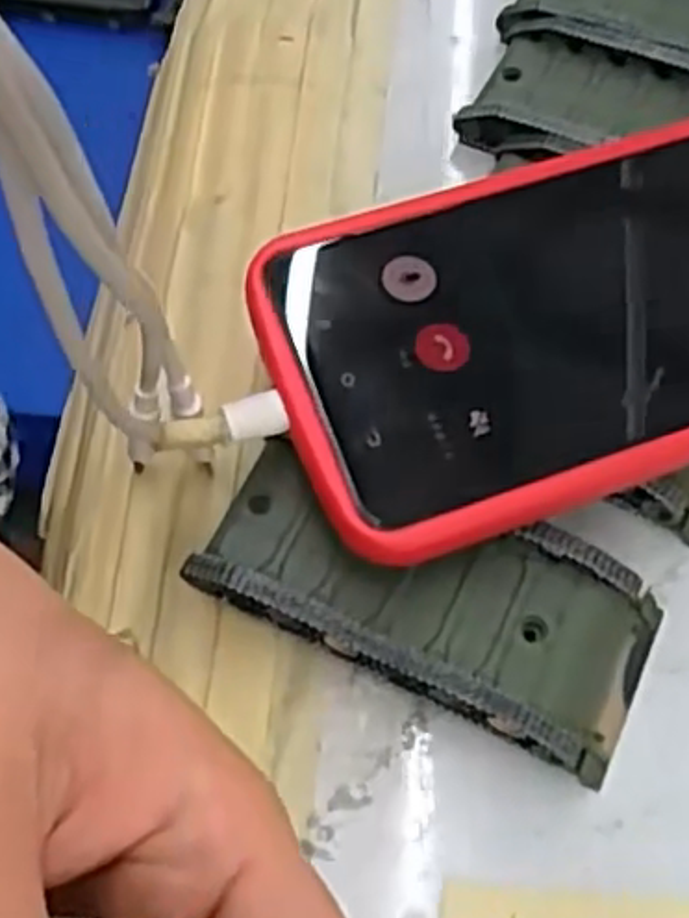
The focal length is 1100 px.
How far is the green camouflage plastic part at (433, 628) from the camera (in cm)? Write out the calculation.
Edge pixels: (240, 488), (638, 690)
True size: about 9.8 cm
Apparent size = sqrt((638 - 240)^2 + (690 - 488)^2) = 446 px
Depth = focal length * true size / apparent size = 1100 * 9.8 / 446 = 24.2 cm
